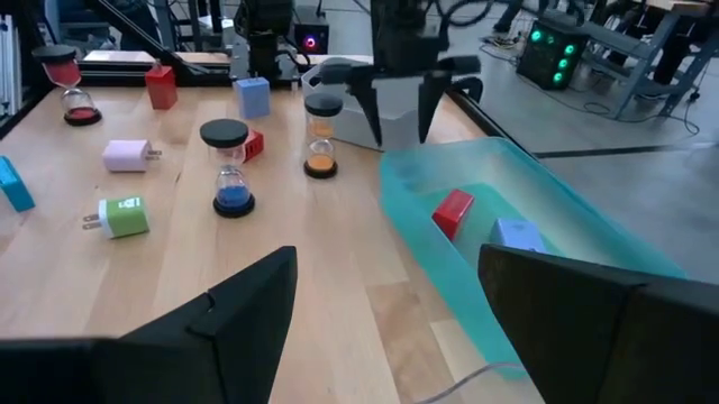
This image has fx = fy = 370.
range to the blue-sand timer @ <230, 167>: 15.1 in
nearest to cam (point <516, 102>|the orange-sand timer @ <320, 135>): The orange-sand timer @ <320, 135>
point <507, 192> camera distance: 18.8 in
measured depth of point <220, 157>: 14.6 in
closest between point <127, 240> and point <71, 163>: Point <127, 240>
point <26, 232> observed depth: 14.2 in
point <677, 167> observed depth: 92.4 in
